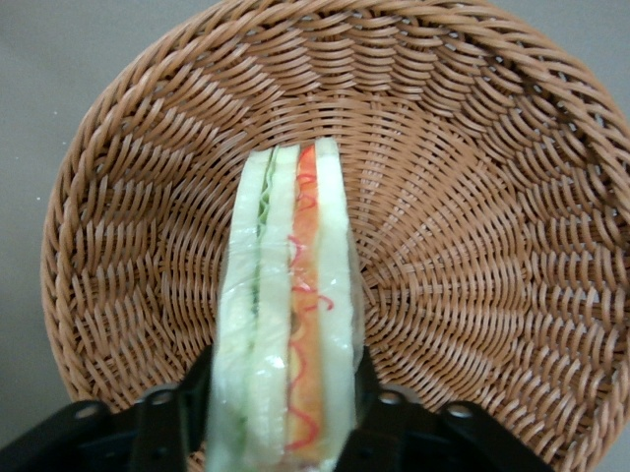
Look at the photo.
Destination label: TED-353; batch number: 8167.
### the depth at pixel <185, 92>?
Close to 17.6 centimetres.

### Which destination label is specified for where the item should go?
The specified destination label is TED-353.

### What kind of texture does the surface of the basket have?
The basket has a woven texture made of interlaced strands.

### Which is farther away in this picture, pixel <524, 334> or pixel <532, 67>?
Pixel <524, 334>, it's more distant.

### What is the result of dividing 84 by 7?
The result of dividing 84 by 7 is 12.

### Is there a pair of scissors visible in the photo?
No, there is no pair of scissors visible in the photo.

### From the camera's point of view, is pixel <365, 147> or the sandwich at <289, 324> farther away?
The more distant is pixel <365, 147>.

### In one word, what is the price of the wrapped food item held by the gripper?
Unknown

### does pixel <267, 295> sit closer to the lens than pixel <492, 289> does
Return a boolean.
true

